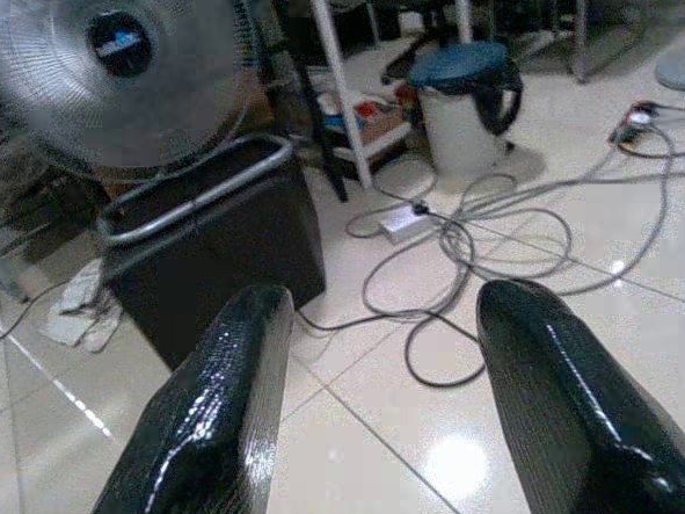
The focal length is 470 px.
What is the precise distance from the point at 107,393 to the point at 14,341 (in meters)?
0.44

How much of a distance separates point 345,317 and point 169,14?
650mm

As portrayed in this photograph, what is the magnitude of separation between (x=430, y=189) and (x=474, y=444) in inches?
29.15

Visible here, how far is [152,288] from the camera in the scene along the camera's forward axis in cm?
84.4

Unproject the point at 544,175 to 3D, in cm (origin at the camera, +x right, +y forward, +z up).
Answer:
(51.9, 120.9, 20.8)

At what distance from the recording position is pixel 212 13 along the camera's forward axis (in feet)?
2.75

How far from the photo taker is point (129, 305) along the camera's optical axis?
83.4 cm

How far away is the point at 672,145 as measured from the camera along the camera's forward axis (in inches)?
45.90

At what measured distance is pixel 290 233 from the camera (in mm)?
969

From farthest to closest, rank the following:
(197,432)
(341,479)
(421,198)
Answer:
(421,198) → (341,479) → (197,432)

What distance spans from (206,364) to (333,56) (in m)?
1.24

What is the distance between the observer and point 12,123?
76.5 cm

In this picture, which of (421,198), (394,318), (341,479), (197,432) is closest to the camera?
(197,432)

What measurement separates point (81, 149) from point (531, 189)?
3.254 feet

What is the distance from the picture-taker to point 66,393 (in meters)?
1.04

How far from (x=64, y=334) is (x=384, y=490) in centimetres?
91.2

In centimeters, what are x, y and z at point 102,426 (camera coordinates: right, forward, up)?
(-47.8, 94.2, -33.8)

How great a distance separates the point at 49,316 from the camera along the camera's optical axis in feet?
4.13

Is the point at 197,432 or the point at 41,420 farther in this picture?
the point at 41,420

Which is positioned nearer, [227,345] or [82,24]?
[227,345]

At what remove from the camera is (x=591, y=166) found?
1186 millimetres

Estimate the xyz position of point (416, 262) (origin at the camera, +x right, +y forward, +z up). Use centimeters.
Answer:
(17.0, 108.4, -1.4)

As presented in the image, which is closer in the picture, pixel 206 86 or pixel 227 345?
pixel 227 345
